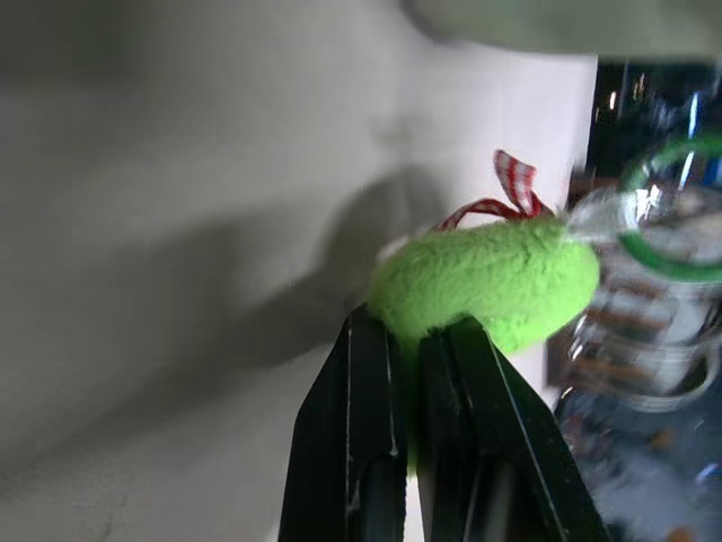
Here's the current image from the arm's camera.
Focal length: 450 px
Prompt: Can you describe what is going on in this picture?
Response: A dark two-fingered gripper is holding a fuzzy bright green object with a red and white checked ribbon, and a green ring is next to it. Behind it is a plain pale surface with soft shadows. The right side shows a blurry, cluttered background with some clear, shiny items.

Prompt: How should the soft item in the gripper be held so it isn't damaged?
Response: Gently, without crushing it or pulling the ribbon

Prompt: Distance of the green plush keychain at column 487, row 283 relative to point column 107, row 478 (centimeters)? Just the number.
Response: 7.0

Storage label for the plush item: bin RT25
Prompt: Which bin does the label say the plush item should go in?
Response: RT25

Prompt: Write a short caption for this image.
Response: Gripper holding a fuzzy green plush

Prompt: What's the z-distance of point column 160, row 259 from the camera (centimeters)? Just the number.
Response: 6.7

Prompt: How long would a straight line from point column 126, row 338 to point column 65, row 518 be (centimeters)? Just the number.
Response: 2.7

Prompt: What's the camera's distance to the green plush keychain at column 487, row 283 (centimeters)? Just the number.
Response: 8.1

